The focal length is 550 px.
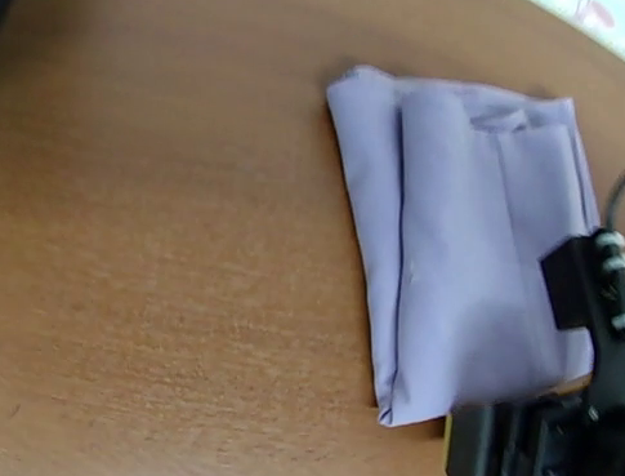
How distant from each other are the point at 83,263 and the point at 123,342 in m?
0.05

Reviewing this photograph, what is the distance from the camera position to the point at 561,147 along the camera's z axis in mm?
379

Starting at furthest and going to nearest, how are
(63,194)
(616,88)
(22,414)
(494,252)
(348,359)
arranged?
(616,88)
(494,252)
(348,359)
(63,194)
(22,414)

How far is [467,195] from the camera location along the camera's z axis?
34.0 cm

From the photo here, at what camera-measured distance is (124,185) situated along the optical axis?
0.28 meters

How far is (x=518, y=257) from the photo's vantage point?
1.173 feet

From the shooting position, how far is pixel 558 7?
498 millimetres

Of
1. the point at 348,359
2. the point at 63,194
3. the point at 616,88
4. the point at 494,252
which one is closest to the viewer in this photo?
the point at 63,194

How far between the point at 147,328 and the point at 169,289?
0.92 inches

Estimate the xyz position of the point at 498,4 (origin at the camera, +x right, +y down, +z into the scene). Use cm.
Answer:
(17.4, -20.5, 42.9)

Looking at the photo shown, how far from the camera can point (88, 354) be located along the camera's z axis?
25.3 centimetres

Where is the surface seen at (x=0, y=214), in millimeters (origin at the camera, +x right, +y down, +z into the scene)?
(-163, -13, 252)

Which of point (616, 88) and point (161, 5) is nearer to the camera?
point (161, 5)

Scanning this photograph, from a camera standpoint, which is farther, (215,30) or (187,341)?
(215,30)

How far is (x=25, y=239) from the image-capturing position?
25.4 centimetres

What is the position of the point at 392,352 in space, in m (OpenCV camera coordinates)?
(0.047, 0.065, 0.306)

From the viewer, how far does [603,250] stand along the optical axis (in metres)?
0.25

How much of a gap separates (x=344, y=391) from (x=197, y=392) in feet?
0.27

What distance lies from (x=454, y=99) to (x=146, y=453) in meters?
0.28

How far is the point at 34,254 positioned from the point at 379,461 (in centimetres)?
22.4

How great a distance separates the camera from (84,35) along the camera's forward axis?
0.955ft

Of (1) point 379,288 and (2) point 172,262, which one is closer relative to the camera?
(2) point 172,262

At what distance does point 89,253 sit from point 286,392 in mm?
128
